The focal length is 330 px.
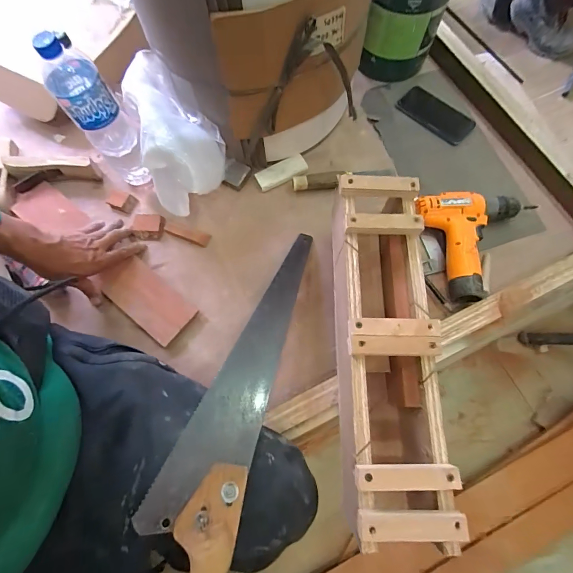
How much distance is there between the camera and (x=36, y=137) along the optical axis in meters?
0.71

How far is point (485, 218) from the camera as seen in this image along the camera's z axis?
567 millimetres

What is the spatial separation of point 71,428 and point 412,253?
45.6 cm

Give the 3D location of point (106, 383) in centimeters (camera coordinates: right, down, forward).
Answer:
(-21.8, 11.8, 39.7)

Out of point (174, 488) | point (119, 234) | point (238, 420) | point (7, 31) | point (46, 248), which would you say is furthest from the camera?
point (7, 31)

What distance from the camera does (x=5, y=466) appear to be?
0.900 feet

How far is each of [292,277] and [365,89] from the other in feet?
1.48

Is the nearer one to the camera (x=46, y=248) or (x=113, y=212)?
(x=46, y=248)

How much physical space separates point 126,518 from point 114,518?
1.3 cm

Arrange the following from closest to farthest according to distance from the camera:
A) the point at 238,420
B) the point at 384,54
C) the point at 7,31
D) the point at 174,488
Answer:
the point at 174,488 < the point at 238,420 < the point at 384,54 < the point at 7,31

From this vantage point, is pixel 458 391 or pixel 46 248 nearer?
pixel 46 248

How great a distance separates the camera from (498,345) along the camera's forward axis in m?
0.88

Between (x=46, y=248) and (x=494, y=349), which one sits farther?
(x=494, y=349)

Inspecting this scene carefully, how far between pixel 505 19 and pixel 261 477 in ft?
5.12

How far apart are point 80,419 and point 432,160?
72.5cm

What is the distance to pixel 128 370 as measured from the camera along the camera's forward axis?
0.41m

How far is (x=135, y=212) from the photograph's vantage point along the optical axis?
63.3cm

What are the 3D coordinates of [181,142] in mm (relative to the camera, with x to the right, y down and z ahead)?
(-175, -239, 545)

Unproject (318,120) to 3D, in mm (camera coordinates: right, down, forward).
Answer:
(60, -316, 624)

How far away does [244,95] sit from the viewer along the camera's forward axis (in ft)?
1.60

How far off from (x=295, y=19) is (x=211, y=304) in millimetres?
425

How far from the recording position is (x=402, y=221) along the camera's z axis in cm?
41.7

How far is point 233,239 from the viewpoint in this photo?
2.065ft
